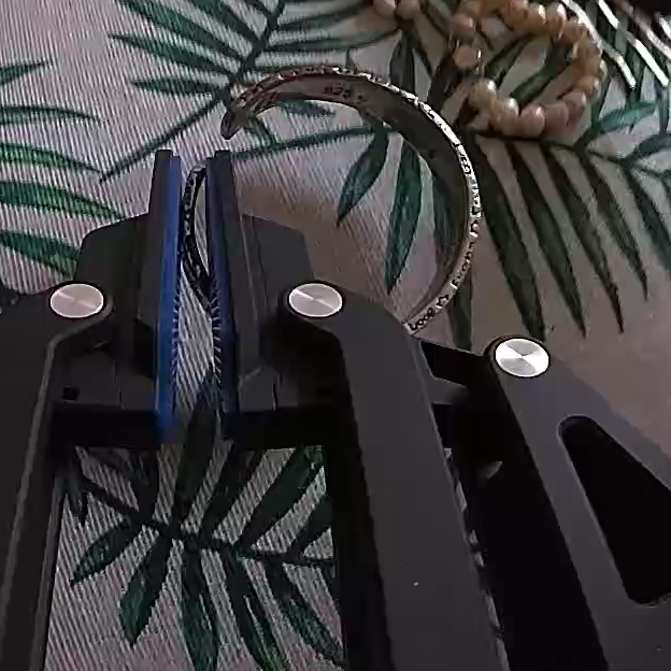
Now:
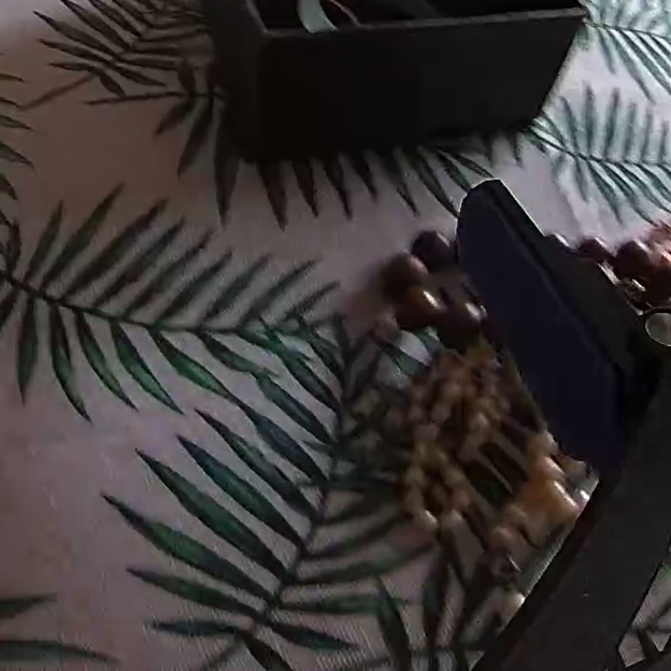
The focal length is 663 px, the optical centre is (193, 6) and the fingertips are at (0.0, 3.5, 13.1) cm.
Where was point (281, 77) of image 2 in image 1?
out of view
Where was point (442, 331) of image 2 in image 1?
out of view
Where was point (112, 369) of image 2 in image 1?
out of view
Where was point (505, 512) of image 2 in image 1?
[461, 13]
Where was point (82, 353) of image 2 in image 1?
out of view
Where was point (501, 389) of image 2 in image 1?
out of view
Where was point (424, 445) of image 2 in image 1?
out of view
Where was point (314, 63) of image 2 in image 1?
out of view
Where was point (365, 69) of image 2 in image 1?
out of view
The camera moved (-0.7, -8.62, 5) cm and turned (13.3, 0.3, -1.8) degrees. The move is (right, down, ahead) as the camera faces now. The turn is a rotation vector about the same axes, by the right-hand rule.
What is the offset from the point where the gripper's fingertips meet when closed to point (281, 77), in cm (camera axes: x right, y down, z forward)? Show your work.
Match in image 1: out of view, so can't triangulate
Depth by eye ~ 19.9 cm
Right of the camera = (x - centre x) * depth / focal length = (281 - 193) * 19.9 / 663 = 2.6 cm
Down from the camera = (y - centre y) * depth / focal length = (77 - 6) * 19.9 / 663 = 2.1 cm
From the fingertips = (right, down, depth) - fingertips = (2.6, 2.1, 19.9) - (0.0, 3.5, 13.1) = (2.6, -1.4, 6.8) cm
Would the fingertips close on that exact spot? no
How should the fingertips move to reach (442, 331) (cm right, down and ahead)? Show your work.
Match in image 1: out of view, so can't triangulate
Depth by eye ~ 15.6 cm
Right of the camera ~ 6.8 cm
Down from the camera ~ 8.9 cm
From the fingertips = (right, down, depth) - fingertips = (6.8, 8.9, 15.6) - (0.0, 3.5, 13.1) = (6.8, 5.4, 2.5) cm
Would the fingertips close on that exact spot? no
